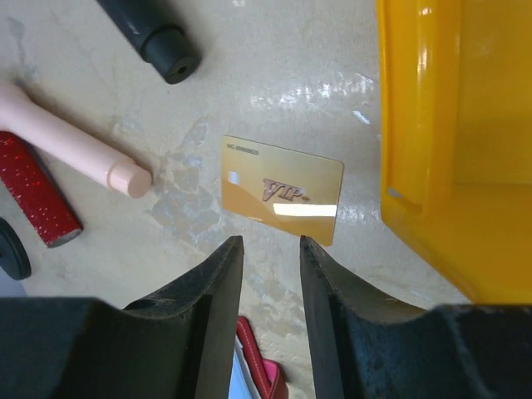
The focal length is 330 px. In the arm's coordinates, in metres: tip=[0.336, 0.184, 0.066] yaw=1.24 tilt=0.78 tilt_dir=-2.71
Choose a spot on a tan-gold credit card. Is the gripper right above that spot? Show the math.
Tan-gold credit card: pixel (285, 189)
Going straight down, the gripper lands at: (322, 210)
Error right in the picture ≈ -0.024 m
Error up in the picture ≈ 0.009 m
Picture right, in the arm's axes = (cos(yaw), sin(yaw)) = (cos(1.24), sin(1.24)) = (0.325, 0.946)
Picture up, in the arm's axes = (-sin(yaw), cos(yaw)) = (-0.946, 0.325)
Move = error right × picture right + error up × picture up = -0.024 × (0.325, 0.946) + 0.009 × (-0.946, 0.325) = (-0.016, -0.020) m
Goal = tip + move = (0.336, 0.184) + (-0.016, -0.020) = (0.320, 0.164) m
Length of the move = √((-0.016)² + (-0.020)²) = 0.026 m
Lined up (within 0.02 m)? 0.026 ≥ 0.02, so no
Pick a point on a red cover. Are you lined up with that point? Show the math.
Red cover: pixel (268, 378)
Going straight down, the gripper lands at: (322, 210)
Error right in the picture ≈ -0.041 m
Error up in the picture ≈ -0.160 m
Picture right, in the arm's axes = (cos(yaw), sin(yaw)) = (cos(1.24), sin(1.24)) = (0.325, 0.946)
Picture up, in the arm's axes = (-sin(yaw), cos(yaw)) = (-0.946, 0.325)
Move = error right × picture right + error up × picture up = -0.041 × (0.325, 0.946) + (-0.160) × (-0.946, 0.325) = (0.138, -0.091) m
Goal = tip + move = (0.336, 0.184) + (0.138, -0.091) = (0.474, 0.093) m
Length of the move = √(0.138² + (-0.091)²) = 0.165 m
Lined up (within 0.02 m)? 0.165 ≥ 0.02, so no
